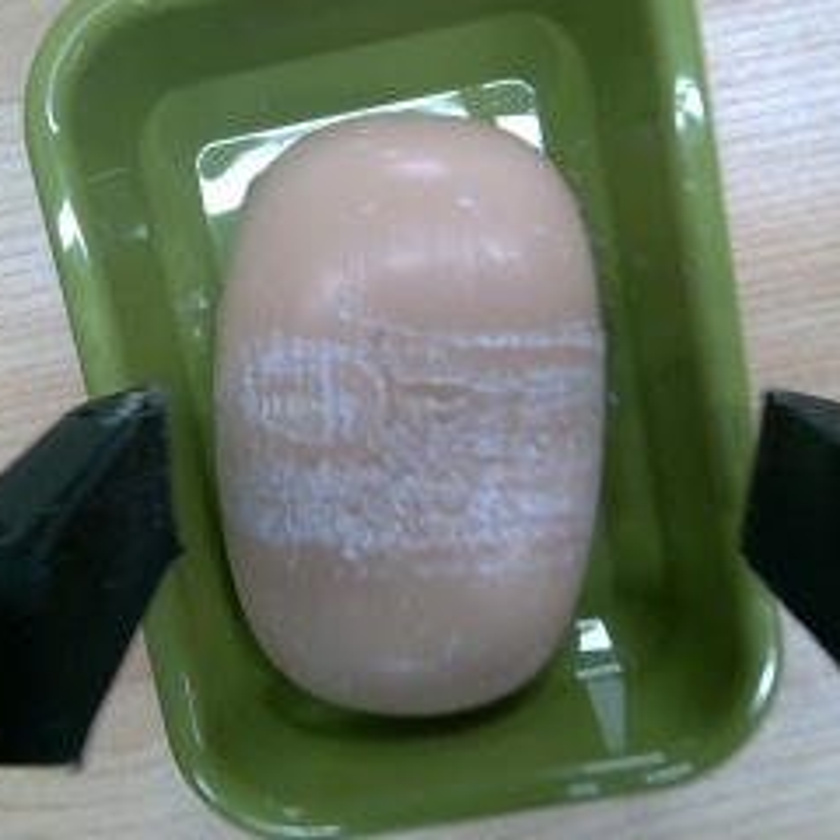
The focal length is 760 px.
From this photo, how wide is the soap bar at [411, 330]? In mm, please. -> 54
Give the true size of the soap bar at [411, 330] along its longest axis. In mm, please. -> 86
How far away from the viewer does the soap bar at [411, 330] sit? In mm, please. -> 102
